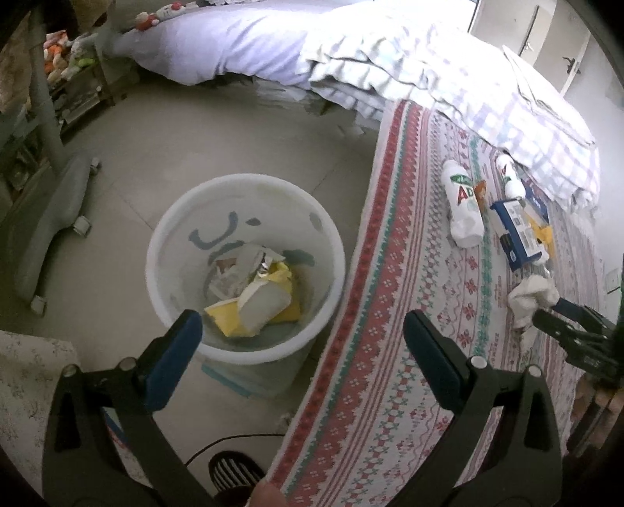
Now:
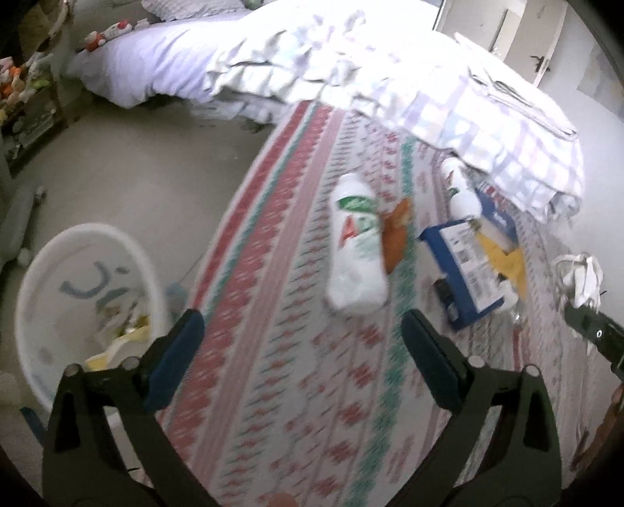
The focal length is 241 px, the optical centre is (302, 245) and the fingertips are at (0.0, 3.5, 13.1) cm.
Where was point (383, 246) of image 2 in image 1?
[478, 207]
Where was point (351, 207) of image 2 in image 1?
[461, 181]
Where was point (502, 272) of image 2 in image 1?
[539, 238]
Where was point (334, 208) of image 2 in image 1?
[449, 180]
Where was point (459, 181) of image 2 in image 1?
[510, 172]
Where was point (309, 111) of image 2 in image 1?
[406, 108]
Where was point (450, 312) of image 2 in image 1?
[511, 256]
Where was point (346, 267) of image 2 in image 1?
[463, 216]
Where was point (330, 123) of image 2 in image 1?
[422, 119]
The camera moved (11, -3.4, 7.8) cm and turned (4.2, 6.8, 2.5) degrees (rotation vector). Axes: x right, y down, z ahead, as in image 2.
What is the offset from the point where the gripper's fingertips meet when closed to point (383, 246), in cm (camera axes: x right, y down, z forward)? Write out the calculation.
Same point in image 1: (478, 207)
Lens distortion: too large to triangulate
Estimated depth: about 17.5 cm
Right of the camera: about 6.1 cm
Down from the camera: about 0.1 cm
From the fingertips = (right, down, depth) - fingertips = (6.1, 0.1, 17.5) - (0.0, 3.5, 13.1) = (6.1, -3.4, 4.4) cm
Would the fingertips close on that exact spot? no
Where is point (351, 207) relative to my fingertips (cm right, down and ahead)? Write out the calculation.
Same point in image 1: (461, 181)
Lens distortion: too large to triangulate
Estimated depth: about 16.3 cm
Right of the camera = (x - centre x) * depth / focal length = (351 - 302) * 16.3 / 241 = 3.3 cm
Down from the camera = (y - centre y) * depth / focal length = (207 - 245) * 16.3 / 241 = -2.6 cm
From the fingertips = (right, down, depth) - fingertips = (3.3, -2.6, 16.3) - (0.0, 3.5, 13.1) = (3.3, -6.1, 3.2) cm
Would the fingertips close on that exact spot? no
